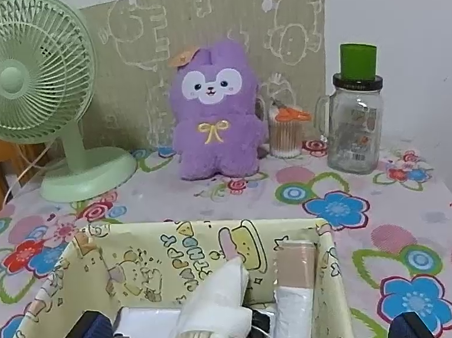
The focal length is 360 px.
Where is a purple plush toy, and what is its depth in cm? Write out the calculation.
Location: (216, 119)
Opposite edges: (171, 112), (257, 106)
Span in pixels = sqrt((257 - 171)^2 + (112 - 106)^2) = 86 px
Physical span ≈ 12.9 cm
Depth = focal length * physical span / span in pixels = 360 * 12.9 / 86 = 54.0 cm
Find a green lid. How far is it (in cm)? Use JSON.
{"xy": [359, 62], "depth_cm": 43.7}
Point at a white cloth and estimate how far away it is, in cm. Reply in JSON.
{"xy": [209, 325], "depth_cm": 19.5}
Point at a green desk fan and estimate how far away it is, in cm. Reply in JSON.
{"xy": [35, 95], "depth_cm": 37.9}
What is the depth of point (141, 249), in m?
0.272
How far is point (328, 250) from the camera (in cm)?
22.9
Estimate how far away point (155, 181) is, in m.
0.540
